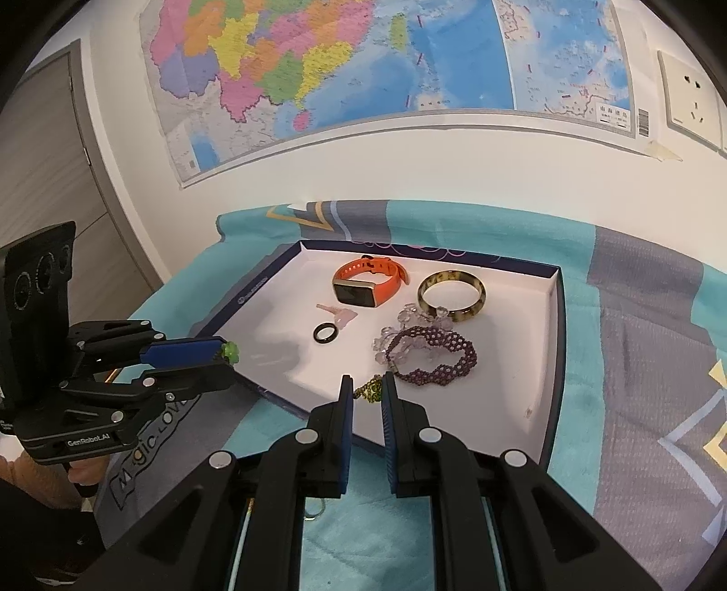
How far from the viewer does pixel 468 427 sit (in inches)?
6.12

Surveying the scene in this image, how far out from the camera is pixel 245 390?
0.717 ft

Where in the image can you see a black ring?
(327, 333)

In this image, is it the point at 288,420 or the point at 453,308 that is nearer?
the point at 288,420

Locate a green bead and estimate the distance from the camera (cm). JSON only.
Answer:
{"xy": [230, 352], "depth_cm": 14.9}

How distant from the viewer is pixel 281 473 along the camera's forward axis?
0.062m

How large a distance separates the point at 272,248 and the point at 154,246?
116.8cm

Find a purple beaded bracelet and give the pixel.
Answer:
(436,359)

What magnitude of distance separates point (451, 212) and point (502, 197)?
63mm

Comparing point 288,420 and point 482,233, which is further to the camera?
point 482,233

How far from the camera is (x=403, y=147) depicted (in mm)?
284

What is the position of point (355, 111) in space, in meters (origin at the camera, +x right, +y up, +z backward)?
(-0.012, 0.249, -0.276)

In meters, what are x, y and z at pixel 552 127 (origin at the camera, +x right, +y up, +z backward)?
(0.183, 0.184, -0.180)

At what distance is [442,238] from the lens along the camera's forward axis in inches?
12.39

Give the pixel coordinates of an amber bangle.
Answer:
(452, 295)

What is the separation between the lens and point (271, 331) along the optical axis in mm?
266

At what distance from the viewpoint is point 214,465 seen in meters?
0.061

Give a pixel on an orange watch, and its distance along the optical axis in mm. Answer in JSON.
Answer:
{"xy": [365, 284], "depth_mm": 244}

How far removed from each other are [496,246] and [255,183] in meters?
0.426

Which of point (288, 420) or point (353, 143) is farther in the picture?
point (353, 143)

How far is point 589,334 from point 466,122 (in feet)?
0.776

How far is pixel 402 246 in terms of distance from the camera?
272 millimetres

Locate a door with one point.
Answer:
[45,159]
